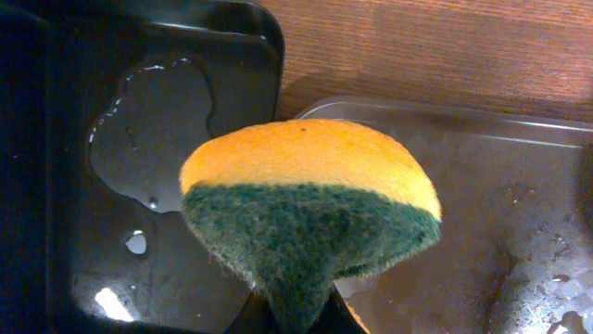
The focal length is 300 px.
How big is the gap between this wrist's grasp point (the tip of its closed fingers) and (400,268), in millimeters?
154

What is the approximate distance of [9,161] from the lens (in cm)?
20.6

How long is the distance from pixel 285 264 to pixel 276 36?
0.176 metres

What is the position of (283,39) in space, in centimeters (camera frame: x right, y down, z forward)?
(-1.0, -8.8, 20.7)

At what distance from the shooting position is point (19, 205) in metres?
0.217

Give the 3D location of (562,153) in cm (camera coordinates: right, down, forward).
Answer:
(18.1, -1.0, 20.3)

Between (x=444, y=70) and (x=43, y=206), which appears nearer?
(x=444, y=70)

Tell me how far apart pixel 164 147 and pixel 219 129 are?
44 millimetres

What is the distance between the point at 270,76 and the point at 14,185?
197mm

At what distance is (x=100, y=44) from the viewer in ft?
0.704

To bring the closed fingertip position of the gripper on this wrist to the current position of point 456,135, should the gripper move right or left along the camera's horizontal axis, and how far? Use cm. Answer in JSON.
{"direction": "right", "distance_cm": 11.0}

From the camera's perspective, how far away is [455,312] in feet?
0.732

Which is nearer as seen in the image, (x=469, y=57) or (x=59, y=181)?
(x=469, y=57)

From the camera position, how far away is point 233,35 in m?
0.207

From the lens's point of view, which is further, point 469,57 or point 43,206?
point 43,206

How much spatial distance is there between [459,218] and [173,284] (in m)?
0.221

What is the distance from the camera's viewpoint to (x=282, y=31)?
0.207m

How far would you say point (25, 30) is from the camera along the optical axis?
199 millimetres

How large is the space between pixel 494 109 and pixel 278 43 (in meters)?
0.154

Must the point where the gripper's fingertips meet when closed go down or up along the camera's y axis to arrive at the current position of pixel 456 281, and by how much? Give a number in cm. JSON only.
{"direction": "down", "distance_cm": 5.0}

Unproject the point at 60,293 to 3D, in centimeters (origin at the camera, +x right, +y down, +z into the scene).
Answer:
(-19.5, 10.4, 24.5)

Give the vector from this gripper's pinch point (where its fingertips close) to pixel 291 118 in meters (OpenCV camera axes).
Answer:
(-0.004, -0.068, 0.118)

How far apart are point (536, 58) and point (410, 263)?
0.163 metres

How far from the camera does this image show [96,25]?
0.697 feet

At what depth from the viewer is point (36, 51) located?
0.683ft
